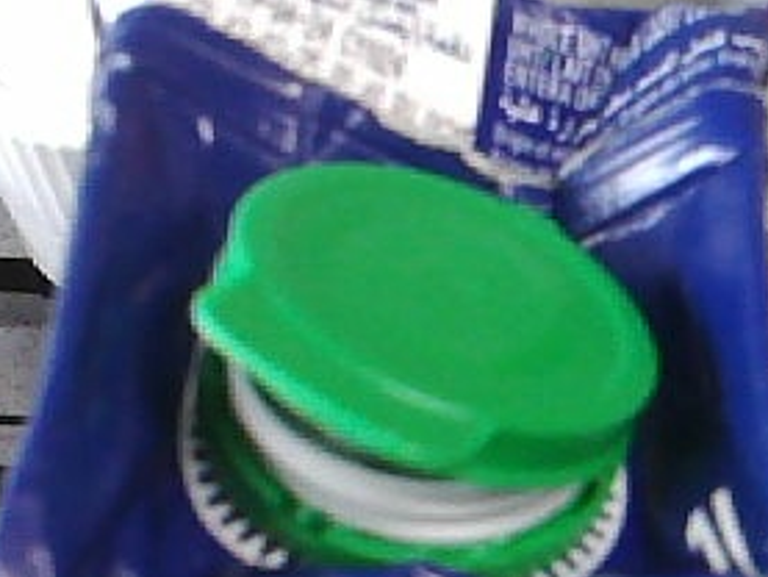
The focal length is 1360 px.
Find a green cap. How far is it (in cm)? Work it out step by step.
Pixel: (408, 309)
Endpoints: (229, 241), (638, 412)
Apparent size = sqrt((638 - 229)**2 + (412 - 241)**2) = 443 px
True size ~ 2.5 cm
Depth = focal length * true size / apparent size = 1360 * 2.5 / 443 = 7.7 cm
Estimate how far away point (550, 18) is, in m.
0.099
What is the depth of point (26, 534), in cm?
6.6
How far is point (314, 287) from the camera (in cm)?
7.7
